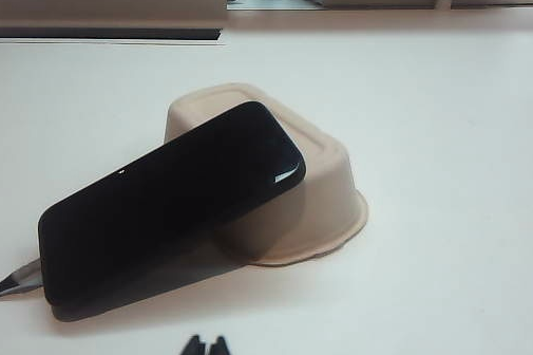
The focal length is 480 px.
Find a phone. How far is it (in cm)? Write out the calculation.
Pixel: (111, 234)
Edges: (43, 273), (287, 135)
Apparent size = sqrt((287 - 43)^2 + (273 - 135)^2) = 280 px
Real size ≈ 16.2 cm
Distance = focal length * real size / apparent size = 480 * 16.2 / 280 = 27.8 cm
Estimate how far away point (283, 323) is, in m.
0.262
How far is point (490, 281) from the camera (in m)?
0.282
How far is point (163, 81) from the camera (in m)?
0.536
